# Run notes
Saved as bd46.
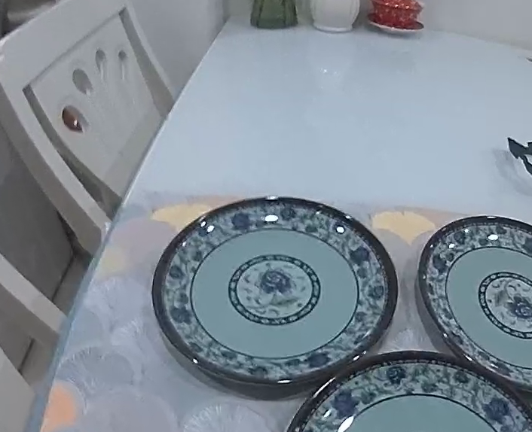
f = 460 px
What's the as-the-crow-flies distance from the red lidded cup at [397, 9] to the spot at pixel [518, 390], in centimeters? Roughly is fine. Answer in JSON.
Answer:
{"estimate_cm": 77}
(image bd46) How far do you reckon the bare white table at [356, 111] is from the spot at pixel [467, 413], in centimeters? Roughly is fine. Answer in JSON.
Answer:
{"estimate_cm": 42}
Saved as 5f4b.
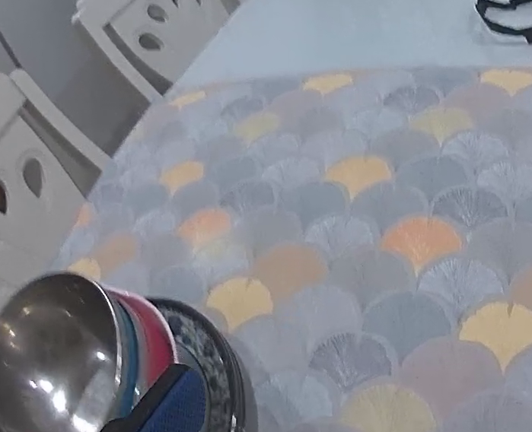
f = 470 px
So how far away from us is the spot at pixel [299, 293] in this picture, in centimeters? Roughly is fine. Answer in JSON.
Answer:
{"estimate_cm": 34}
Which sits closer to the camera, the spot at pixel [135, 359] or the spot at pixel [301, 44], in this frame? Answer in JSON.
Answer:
{"estimate": "spot at pixel [135, 359]"}
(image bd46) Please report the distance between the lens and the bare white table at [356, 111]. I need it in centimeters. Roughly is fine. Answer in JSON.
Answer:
{"estimate_cm": 58}
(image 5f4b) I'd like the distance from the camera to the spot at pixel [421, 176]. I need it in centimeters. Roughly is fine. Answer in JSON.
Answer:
{"estimate_cm": 36}
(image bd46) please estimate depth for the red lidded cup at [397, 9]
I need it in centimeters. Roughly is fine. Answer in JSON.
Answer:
{"estimate_cm": 81}
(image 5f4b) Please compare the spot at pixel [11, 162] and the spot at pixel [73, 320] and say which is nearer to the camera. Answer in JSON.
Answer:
{"estimate": "spot at pixel [73, 320]"}
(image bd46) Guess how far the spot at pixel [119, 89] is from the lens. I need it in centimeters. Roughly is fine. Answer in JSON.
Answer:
{"estimate_cm": 65}
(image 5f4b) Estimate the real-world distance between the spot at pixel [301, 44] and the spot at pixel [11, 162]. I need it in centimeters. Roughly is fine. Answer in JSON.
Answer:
{"estimate_cm": 43}
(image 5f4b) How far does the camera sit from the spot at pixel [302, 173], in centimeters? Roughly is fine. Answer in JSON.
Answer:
{"estimate_cm": 42}
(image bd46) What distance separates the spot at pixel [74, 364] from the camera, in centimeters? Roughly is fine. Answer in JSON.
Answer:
{"estimate_cm": 29}
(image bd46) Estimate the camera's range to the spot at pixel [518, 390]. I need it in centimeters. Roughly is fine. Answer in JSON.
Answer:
{"estimate_cm": 26}
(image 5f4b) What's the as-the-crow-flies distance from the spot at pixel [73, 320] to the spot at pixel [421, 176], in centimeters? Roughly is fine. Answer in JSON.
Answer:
{"estimate_cm": 28}
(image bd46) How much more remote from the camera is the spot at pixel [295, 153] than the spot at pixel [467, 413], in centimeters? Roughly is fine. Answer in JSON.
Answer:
{"estimate_cm": 25}
